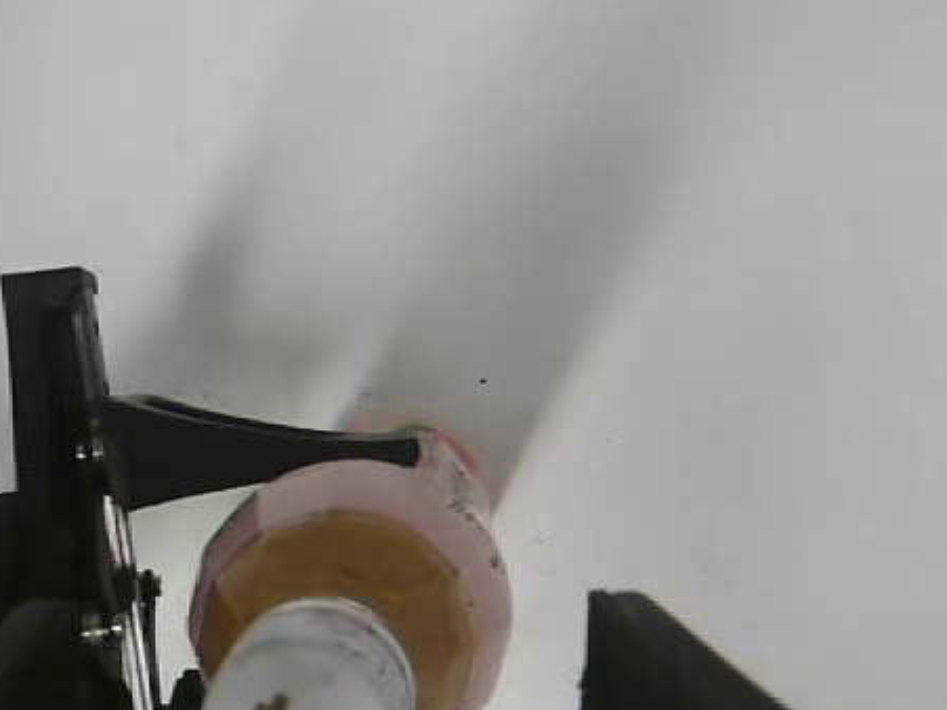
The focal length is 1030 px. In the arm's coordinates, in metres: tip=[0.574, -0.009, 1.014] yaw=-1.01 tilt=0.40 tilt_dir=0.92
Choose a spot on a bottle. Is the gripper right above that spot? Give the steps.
Bottle: pixel (370, 570)
Going straight down, the gripper lands at: (347, 643)
Gap right in the picture ≈ 0.000 m
Gap up in the picture ≈ 0.004 m
Picture right, in the arm's axes = (cos(yaw), sin(yaw)) = (cos(-1.01), sin(-1.01)) = (0.532, -0.847)
Picture up, in the arm's axes = (-sin(yaw), cos(yaw)) = (0.847, 0.532)
Move = gap right · picture right + gap up · picture up = 0.000 · (0.532, -0.847) + 0.004 · (0.847, 0.532) = (0.003, 0.002) m
New position = tip + move = (0.574, -0.009) + (0.003, 0.002) = (0.577, -0.007) m
Distance to move = √(0.003² + 0.002²) = 0.004 m
Lined up (within 0.02 m)? 0.004 < 0.02, so yes
